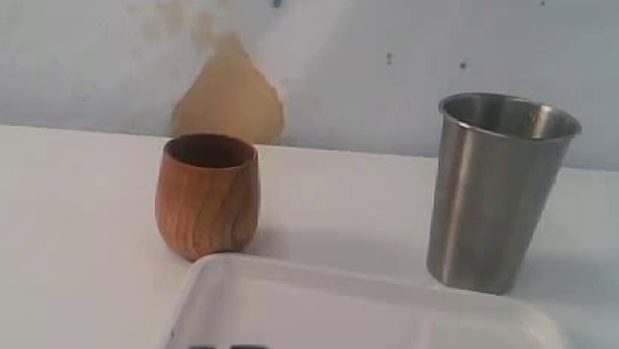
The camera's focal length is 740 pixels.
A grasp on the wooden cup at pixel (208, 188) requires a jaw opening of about 7.0 centimeters.
